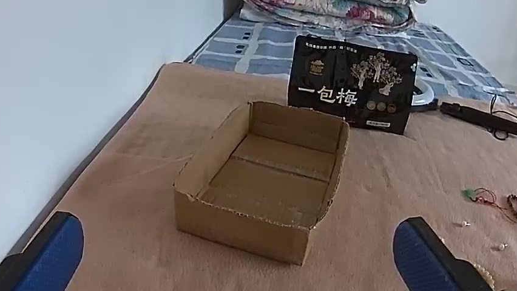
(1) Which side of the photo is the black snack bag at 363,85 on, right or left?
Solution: right
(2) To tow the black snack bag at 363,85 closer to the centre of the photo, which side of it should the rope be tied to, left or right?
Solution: left
